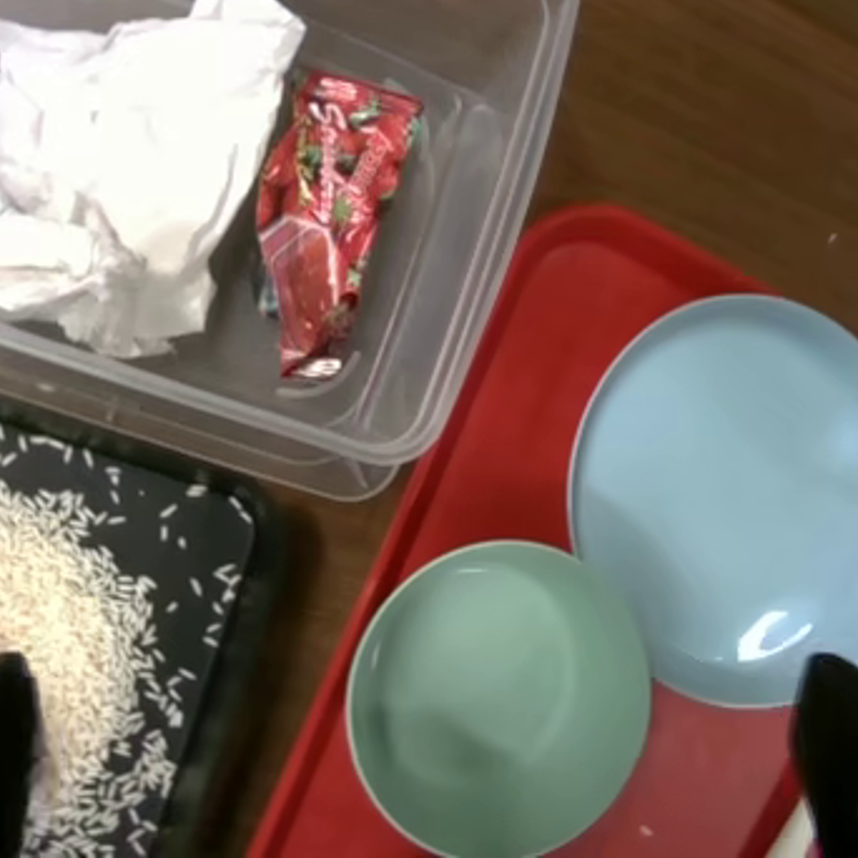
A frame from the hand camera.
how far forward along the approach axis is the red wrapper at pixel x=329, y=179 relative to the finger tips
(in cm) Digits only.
26.4
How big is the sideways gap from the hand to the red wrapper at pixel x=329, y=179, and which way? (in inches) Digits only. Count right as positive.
-1.5
